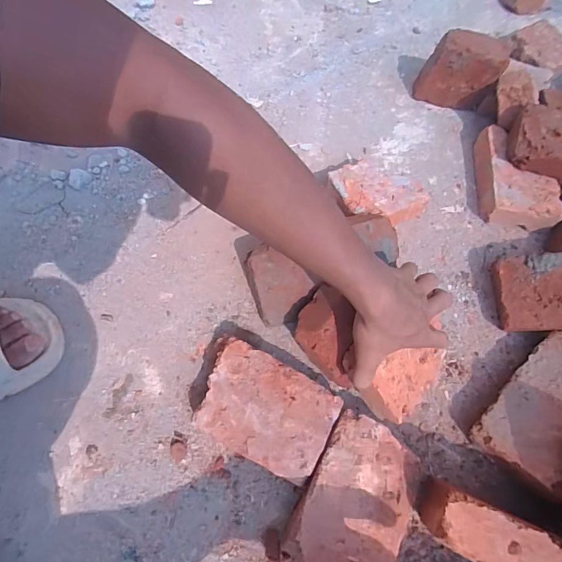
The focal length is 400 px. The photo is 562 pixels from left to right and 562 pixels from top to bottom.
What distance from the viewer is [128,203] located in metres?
0.587

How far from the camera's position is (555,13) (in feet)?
2.476

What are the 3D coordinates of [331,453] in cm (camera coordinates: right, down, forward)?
(5.4, 18.4, 44.0)

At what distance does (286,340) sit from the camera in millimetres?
533

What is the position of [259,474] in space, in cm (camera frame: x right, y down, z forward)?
(-2.4, 21.9, 46.9)

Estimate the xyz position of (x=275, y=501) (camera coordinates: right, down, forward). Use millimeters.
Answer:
(-6, 244, 460)

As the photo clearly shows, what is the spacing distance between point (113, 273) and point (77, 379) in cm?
14.2

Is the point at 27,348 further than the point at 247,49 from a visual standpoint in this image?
No

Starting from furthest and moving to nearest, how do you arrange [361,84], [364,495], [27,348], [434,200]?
1. [361,84]
2. [434,200]
3. [27,348]
4. [364,495]

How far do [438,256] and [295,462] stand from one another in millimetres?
347

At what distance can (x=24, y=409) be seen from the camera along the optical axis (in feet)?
1.546

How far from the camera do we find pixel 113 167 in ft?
2.009

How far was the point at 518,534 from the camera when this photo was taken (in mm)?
368

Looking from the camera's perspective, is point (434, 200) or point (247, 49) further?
point (247, 49)

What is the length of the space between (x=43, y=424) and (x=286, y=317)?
0.305 metres

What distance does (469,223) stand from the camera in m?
0.611

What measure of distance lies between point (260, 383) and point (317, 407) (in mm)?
69

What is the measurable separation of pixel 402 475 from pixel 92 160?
603mm

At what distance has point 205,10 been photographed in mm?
769

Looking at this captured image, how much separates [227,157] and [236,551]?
41.1cm

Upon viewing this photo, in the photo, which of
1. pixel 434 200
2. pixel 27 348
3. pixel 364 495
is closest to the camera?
pixel 364 495

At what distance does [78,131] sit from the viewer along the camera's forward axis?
0.219 metres

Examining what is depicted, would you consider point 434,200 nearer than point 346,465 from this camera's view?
No
